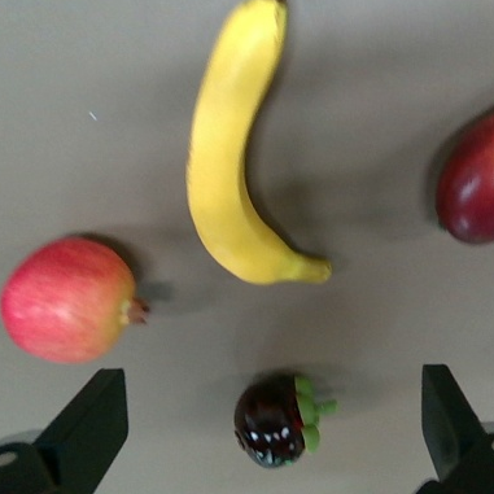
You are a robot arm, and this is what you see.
Q: To push the mangosteen at (275, 420) closer to the round red pomegranate at (66, 297), which way in the camera image should the gripper shove it, right or left?
A: left
Q: To approach the mangosteen at (275, 420) from the side away from the round red pomegranate at (66, 297), do I come in from the right or left, in the camera view?
A: right
